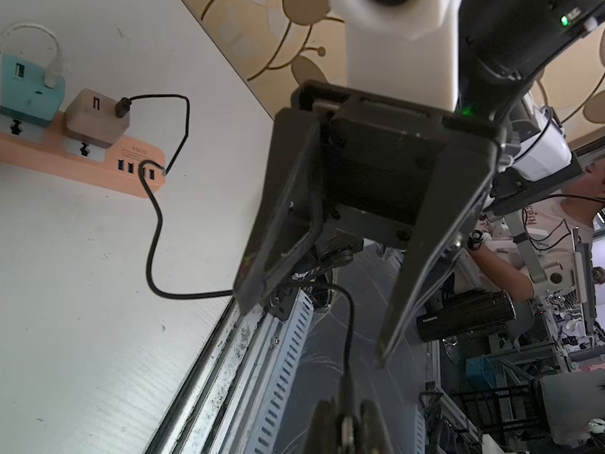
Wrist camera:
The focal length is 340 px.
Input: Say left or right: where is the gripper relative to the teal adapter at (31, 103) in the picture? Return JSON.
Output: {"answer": "right"}
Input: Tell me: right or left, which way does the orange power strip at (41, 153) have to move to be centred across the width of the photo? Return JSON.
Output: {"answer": "right"}
